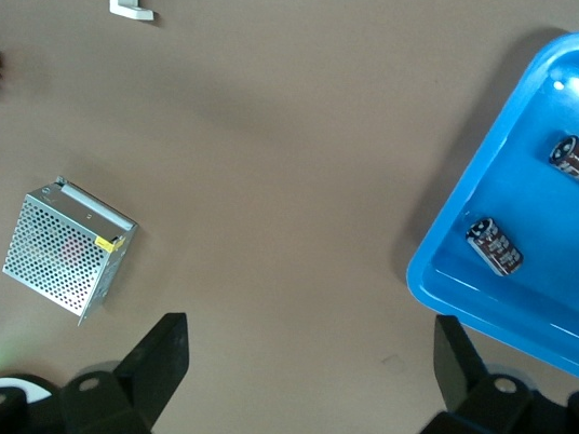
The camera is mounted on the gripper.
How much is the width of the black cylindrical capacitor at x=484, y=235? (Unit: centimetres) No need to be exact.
3
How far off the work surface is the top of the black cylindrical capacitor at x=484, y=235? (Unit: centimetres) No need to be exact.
3
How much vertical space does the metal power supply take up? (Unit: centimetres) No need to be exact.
4
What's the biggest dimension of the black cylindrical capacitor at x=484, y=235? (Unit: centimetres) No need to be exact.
5
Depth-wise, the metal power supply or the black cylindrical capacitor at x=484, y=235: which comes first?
black cylindrical capacitor
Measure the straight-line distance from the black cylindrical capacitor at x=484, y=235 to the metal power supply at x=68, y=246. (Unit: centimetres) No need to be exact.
40
